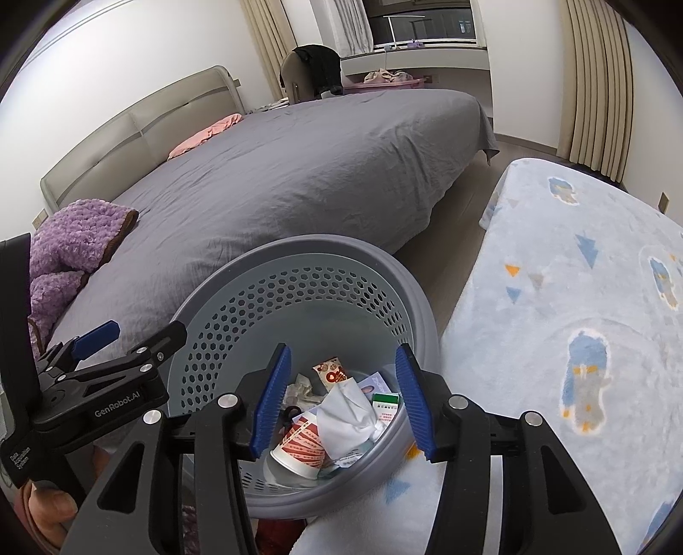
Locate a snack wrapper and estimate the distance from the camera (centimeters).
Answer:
(330, 372), 37.7 centimeters

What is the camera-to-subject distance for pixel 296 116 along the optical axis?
3.063ft

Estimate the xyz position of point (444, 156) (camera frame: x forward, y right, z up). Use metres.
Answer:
(0.675, 0.304, 0.406)

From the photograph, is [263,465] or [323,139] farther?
[323,139]

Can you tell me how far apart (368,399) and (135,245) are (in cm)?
53.5

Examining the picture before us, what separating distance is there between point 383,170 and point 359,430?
474 mm

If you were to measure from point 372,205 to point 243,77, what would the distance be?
2702 mm

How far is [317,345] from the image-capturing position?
387mm

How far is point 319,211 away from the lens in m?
0.42

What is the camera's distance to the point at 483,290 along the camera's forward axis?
204mm

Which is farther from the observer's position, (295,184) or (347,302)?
(295,184)

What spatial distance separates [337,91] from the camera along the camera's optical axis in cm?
157.6

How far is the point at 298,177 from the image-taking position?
1.352 ft

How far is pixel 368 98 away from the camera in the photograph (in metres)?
0.89

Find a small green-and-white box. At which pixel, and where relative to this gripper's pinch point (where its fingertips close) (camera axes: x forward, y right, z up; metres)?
(384,405), offset (0.212, 0.056, -0.123)

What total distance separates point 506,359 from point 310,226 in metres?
0.34

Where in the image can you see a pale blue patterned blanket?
(576, 299)

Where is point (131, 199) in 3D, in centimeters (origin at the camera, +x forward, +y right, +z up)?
(97.0, -110.6, 48.3)

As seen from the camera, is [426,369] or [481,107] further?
[481,107]

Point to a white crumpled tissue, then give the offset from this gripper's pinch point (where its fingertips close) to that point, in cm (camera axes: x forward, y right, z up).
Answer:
(345, 412), offset (17.7, 0.2, -11.5)

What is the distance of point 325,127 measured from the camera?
61.2cm
